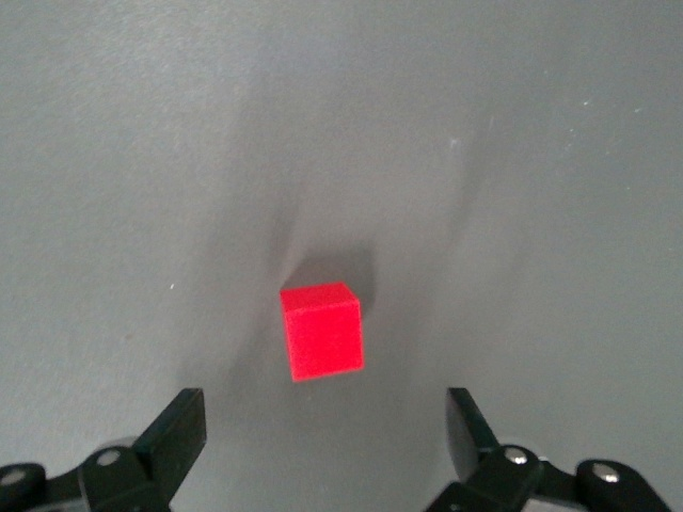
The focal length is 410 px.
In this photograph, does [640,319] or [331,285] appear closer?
[331,285]

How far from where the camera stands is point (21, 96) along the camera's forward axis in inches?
6.74

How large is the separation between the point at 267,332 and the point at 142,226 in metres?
0.080

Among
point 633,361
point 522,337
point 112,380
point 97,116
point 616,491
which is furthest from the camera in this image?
point 633,361

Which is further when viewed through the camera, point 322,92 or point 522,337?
point 522,337

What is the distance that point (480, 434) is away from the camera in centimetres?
11.7

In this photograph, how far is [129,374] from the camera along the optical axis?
20.3 cm

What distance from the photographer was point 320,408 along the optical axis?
0.231 m

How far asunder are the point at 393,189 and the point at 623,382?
0.706 feet

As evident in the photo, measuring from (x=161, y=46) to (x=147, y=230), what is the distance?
0.082m

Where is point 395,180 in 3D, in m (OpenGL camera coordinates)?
(0.027, 0.040, -0.216)

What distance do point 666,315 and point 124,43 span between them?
1.165 feet

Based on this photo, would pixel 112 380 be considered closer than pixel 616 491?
No

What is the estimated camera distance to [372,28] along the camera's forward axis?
199 millimetres

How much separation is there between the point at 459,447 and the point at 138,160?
0.577 ft

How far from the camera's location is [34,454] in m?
0.200

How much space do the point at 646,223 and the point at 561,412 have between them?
0.439ft

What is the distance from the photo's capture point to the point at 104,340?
19.7 centimetres

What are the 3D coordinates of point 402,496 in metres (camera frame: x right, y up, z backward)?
(0.037, -0.149, -0.255)

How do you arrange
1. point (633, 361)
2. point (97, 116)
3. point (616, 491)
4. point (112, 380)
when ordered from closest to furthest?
point (616, 491) < point (97, 116) < point (112, 380) < point (633, 361)

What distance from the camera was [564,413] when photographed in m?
0.273

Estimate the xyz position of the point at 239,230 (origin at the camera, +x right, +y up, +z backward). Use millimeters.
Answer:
(-51, 13, -203)

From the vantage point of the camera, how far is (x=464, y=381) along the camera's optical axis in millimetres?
250
